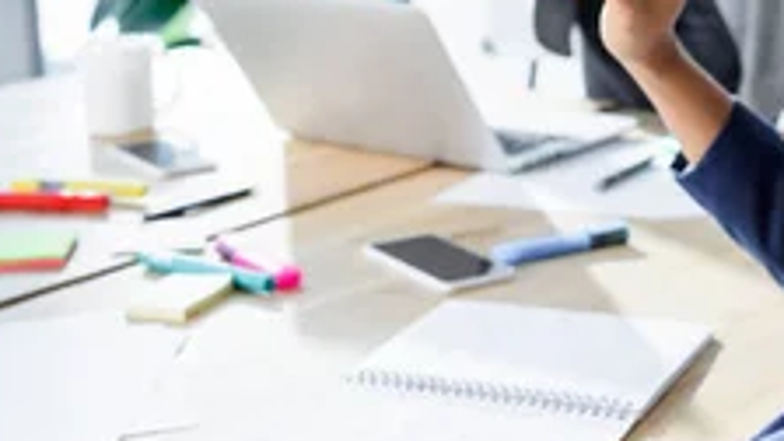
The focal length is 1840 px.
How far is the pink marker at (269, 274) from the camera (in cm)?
144.0
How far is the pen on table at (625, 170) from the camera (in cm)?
175.2
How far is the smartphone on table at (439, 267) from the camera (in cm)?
146.4
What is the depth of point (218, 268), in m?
1.461
